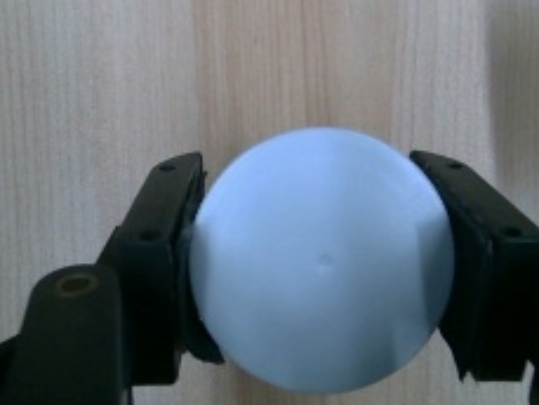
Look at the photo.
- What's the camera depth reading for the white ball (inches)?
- 3.0 in
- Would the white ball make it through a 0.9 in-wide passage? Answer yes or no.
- No
